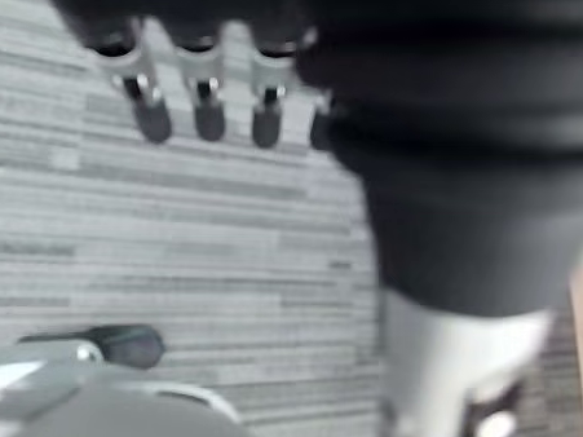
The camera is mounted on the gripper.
Q: Tell me whether pixel (150, 166) is closer to the camera than pixel (441, 323).
A: Yes
B: No
A: B
Q: Depth estimate for pixel (432, 288), please.
A: 7.0 inches
B: 3.5 inches
A: B
Q: How much distance separates the camera from pixel (83, 265)?
A: 40.1 inches
B: 20.2 inches
A: B
Q: For this image, determine the depth of pixel (304, 272).
A: 26.2 inches
B: 13.4 inches
C: 6.8 inches
D: 51.4 inches
A: A
Q: the depth at pixel (453, 432)?
A: 0.6 inches
B: 2.6 inches
C: 5.5 inches
D: 1.3 inches
A: C
Q: depth from camera for pixel (261, 318)
A: 24.5 inches
B: 47.8 inches
A: A
